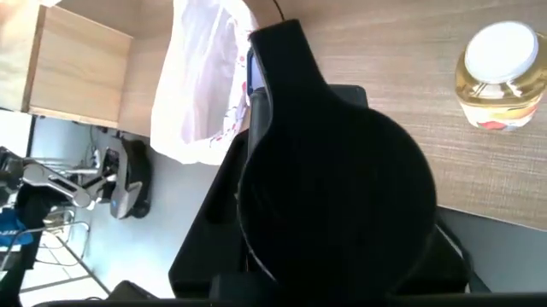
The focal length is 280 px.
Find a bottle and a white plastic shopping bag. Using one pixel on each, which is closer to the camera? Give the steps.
Bottle: at (502, 62), depth ≈ 19.3 cm
White plastic shopping bag: at (200, 102), depth ≈ 67.7 cm
Comparison: 19.3 < 67.7
Closer: bottle
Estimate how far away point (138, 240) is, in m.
2.172
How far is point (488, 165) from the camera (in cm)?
33.6
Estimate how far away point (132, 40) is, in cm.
101.2
